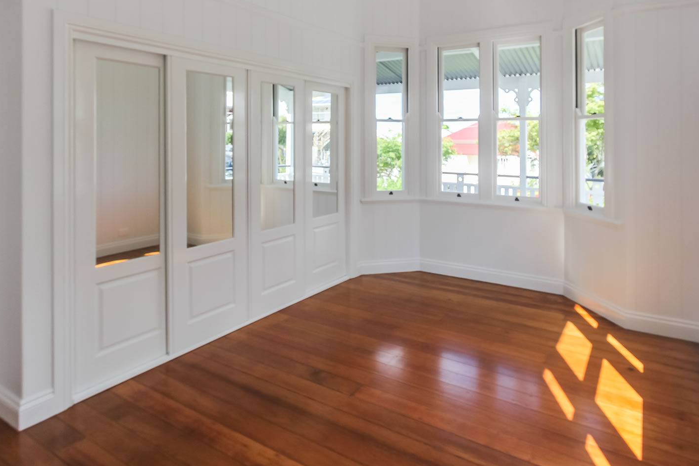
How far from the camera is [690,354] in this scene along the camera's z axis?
3.32 meters

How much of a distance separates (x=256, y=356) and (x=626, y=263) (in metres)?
3.08

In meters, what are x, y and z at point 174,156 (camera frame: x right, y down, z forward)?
(-1.22, -0.54, 3.41)

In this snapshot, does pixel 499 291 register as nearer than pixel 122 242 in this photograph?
No

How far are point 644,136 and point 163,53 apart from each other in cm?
366

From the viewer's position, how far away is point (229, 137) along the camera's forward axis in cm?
384

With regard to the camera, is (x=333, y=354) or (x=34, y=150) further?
(x=333, y=354)

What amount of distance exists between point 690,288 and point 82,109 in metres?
4.42

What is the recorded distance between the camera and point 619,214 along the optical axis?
3851 millimetres

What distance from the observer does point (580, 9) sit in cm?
429

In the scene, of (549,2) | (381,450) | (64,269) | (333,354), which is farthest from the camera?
(549,2)

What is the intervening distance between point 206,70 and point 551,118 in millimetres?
3331

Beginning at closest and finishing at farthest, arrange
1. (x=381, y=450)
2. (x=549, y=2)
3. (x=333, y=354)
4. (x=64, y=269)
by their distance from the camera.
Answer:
(x=381, y=450) < (x=64, y=269) < (x=333, y=354) < (x=549, y=2)

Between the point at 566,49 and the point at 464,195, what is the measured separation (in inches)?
72.4

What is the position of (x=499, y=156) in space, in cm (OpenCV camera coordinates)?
(168, -85, 517)

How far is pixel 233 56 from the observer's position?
3780 millimetres

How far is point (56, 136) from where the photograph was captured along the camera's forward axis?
2.71 metres

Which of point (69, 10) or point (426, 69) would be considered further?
point (426, 69)

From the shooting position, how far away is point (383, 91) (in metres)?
5.61

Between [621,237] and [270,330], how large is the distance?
305 cm

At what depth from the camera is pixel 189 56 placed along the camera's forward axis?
3.47m

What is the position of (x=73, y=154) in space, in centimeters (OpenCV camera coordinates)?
(-156, -45, 280)

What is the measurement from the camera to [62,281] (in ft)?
9.19
